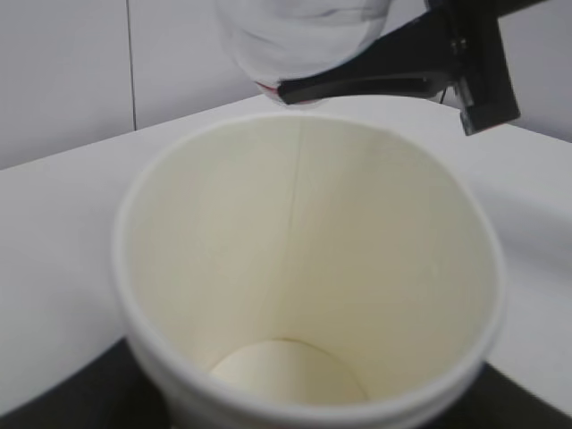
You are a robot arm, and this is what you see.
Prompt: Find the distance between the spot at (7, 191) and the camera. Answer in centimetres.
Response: 31

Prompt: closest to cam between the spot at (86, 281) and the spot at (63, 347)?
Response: spot at (63, 347)

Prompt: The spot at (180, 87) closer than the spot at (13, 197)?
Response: No

